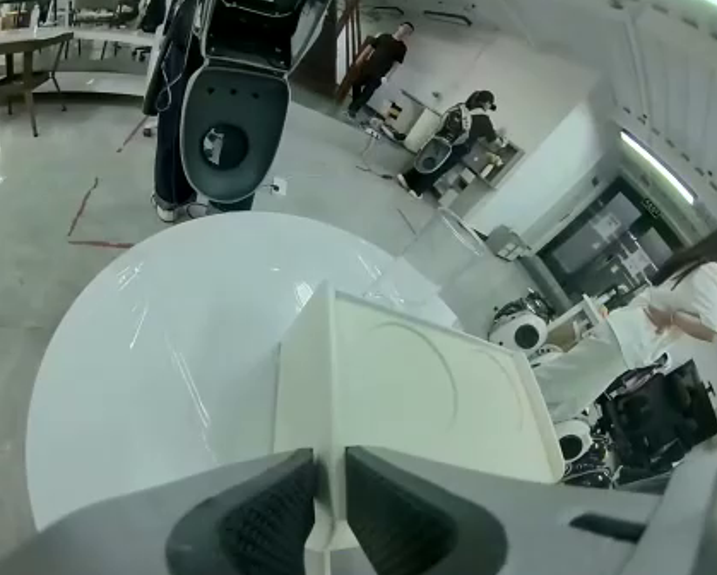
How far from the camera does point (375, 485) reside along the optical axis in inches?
3.01

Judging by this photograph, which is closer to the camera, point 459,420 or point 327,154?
point 459,420

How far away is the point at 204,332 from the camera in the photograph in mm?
171

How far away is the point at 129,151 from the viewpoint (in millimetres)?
1179

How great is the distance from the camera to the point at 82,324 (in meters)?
0.12

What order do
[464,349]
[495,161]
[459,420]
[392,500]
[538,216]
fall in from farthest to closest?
1. [538,216]
2. [495,161]
3. [464,349]
4. [459,420]
5. [392,500]

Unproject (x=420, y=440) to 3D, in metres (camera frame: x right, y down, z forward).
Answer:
(0.039, 0.089, 0.137)

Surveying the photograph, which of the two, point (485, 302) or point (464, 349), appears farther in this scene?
point (485, 302)

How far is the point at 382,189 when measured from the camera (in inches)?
107.87

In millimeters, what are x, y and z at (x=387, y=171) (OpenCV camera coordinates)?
(393, -1500, 3302)

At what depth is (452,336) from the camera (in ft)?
0.70

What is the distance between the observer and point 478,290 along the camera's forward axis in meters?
2.54

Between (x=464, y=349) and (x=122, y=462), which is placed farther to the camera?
(x=464, y=349)

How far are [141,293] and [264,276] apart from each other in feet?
0.36

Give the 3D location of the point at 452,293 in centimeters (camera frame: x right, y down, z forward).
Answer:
(78.8, 4.0, 214.8)

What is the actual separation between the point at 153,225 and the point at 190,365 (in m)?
1.23

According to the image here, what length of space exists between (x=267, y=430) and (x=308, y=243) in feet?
0.70

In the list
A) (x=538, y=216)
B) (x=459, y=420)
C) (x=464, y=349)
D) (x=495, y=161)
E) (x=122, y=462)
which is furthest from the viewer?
(x=538, y=216)

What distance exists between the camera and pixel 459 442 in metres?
0.15

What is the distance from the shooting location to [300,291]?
25.1cm

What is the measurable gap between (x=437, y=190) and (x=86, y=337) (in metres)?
4.05

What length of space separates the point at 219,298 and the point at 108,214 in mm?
1283

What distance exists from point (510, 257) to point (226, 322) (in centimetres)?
475.2
